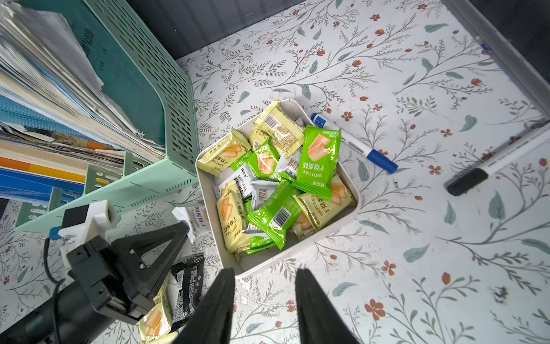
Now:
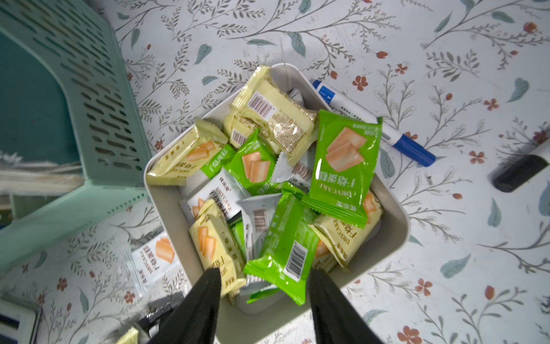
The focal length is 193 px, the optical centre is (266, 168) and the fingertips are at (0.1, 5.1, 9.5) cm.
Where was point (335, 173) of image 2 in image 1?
[313, 162]
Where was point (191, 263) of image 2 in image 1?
[214, 225]
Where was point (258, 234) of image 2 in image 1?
[260, 202]
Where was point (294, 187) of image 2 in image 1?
[289, 176]
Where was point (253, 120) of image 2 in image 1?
[267, 132]
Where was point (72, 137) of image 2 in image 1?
[163, 133]
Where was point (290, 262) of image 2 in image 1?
[276, 216]
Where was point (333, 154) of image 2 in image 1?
[312, 150]
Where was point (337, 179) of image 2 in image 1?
[314, 166]
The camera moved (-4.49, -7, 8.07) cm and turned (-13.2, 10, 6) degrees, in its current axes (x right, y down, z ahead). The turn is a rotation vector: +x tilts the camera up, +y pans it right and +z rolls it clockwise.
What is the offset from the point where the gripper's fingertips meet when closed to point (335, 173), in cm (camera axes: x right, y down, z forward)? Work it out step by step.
In image 1: (313, 162)
Lens distortion: small
Without the rotation = (313, 162) rotated by (13.2, -10, -6) degrees = (276, 114)
Parallax in x = 276 - 335 = -59 px
Pixels from centre = 276 - 266 = 10 px
Depth = (focal length · move right - pixels from centre · move ahead) / parallax = (193 · (-4.49) - 10 · 8.07) / (-59) = (-866.57 - 80.7) / (-59) = -947.27 / (-59) = 16.1 cm
Right of the camera = (x - centre x) · depth / focal length = (335 - 266) · 16.1 / 193 = 5.8 cm
Down from the camera = (y - centre y) · depth / focal length = (173 - 168) · 16.1 / 193 = 0.4 cm
Offset = (right, down, depth) - fingertips = (5.8, 0.4, 16.1) - (0.1, 5.1, 9.5) = (5.7, -4.7, 6.6) cm
Is that point where the fingertips would close? no
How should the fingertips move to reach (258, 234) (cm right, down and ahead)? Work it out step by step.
In image 1: (260, 202)
Lens distortion: small
Without the rotation = (260, 202) rotated by (13.2, -10, -6) degrees = (227, 160)
Parallax in y = 160 - 234 = -74 px
Pixels from centre = 160 - 168 = -8 px
Depth = (focal length · move down - pixels from centre · move ahead) / parallax = (193 · (-7) - (-8) · 8.07) / (-74) = (-1351 - (-64.56)) / (-74) = -1286.44 / (-74) = 17.4 cm
Right of the camera ≈ -0.7 cm
Down from the camera ≈ 5.6 cm
Offset = (right, down, depth) - fingertips = (-0.7, 5.6, 17.4) - (0.1, 5.1, 9.5) = (-0.8, 0.5, 7.9) cm
Is that point where the fingertips would close? no
